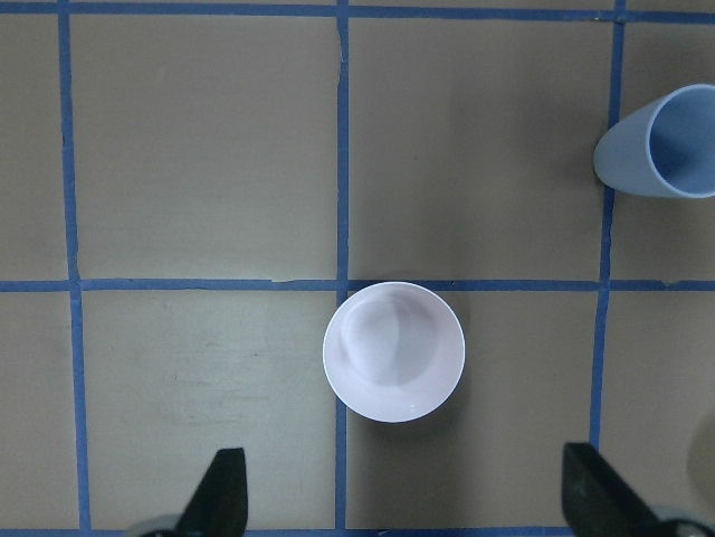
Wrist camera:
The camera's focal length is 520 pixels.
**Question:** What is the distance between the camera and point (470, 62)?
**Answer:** 453 mm

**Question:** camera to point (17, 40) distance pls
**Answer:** 442 mm

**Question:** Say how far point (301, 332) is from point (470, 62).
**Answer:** 283 mm

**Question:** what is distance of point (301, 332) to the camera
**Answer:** 473 mm

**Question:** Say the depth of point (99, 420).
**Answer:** 475 mm

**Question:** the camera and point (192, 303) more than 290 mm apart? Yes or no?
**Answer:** yes

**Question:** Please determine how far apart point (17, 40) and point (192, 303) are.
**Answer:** 269 mm

